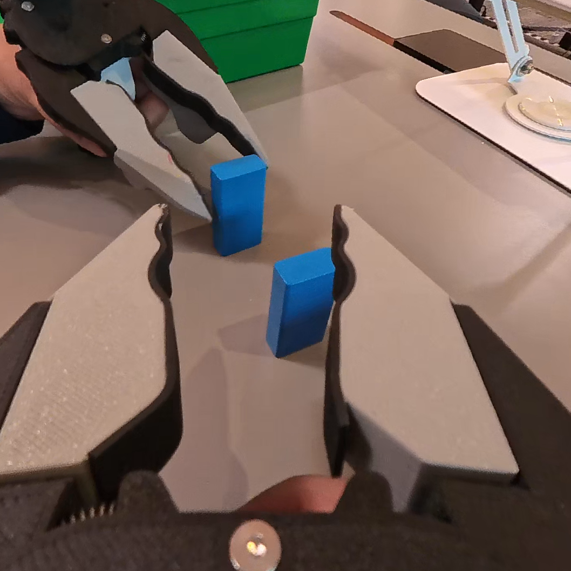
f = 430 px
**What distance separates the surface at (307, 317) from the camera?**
21.4 centimeters

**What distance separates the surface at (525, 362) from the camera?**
24.8 centimeters

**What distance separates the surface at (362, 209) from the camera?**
32.0 centimeters

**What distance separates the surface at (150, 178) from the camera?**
23.3 centimeters

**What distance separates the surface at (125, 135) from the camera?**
22.7 centimeters

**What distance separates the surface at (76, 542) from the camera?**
5.1 centimeters

